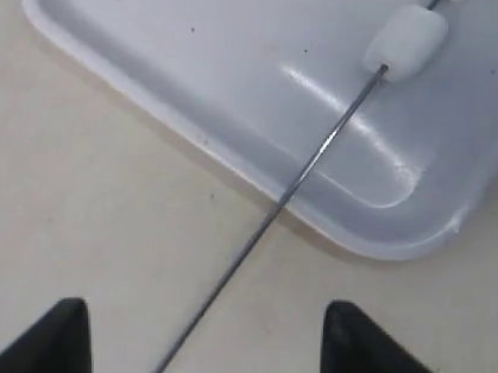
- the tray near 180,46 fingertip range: 13.9 centimetres
